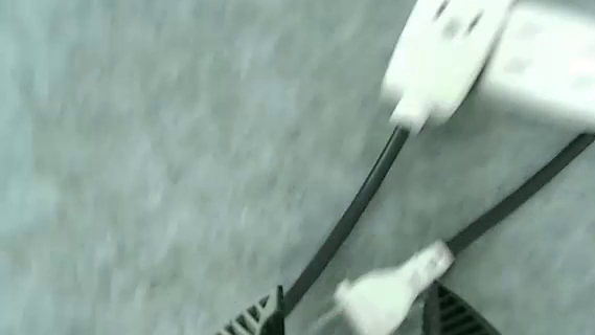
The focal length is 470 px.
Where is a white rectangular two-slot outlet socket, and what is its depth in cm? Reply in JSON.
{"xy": [458, 14], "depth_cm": 16.5}
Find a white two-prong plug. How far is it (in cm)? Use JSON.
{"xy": [374, 302], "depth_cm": 15.5}
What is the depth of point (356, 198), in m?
0.17
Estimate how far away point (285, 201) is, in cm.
17.3
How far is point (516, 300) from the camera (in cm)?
17.0
